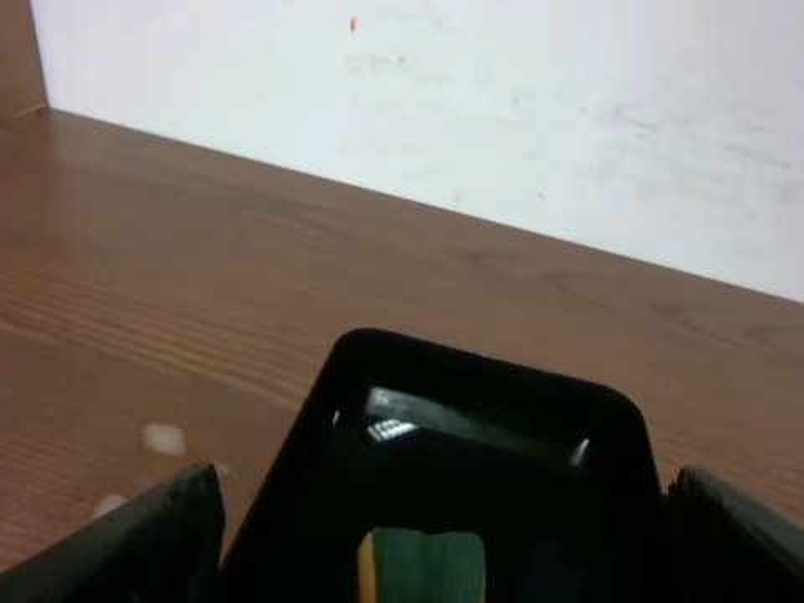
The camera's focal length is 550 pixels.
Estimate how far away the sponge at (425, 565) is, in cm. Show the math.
True size ≈ 4.9 cm
Edges: (372, 565), (483, 565)
Size in pixels = 483 − 372 = 111 px
Distance from the camera = focal length × true size / size in pixels = 550 × 4.9 / 111 = 24.3 cm
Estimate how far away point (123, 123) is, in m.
0.625
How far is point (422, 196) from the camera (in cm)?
62.3
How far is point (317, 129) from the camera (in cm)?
59.7
